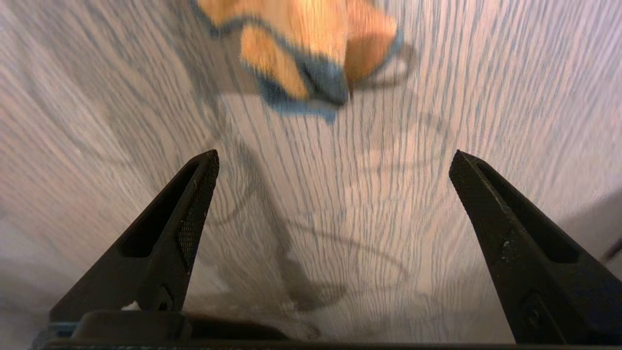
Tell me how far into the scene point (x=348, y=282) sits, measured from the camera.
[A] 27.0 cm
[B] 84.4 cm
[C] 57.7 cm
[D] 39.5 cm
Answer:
D
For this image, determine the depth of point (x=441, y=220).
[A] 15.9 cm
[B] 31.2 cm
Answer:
B
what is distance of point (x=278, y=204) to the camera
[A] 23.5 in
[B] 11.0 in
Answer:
B
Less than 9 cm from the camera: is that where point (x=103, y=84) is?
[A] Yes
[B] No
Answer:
B
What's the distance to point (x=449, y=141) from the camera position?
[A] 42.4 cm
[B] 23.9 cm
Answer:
B
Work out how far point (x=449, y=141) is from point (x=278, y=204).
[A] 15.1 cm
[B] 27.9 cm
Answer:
A
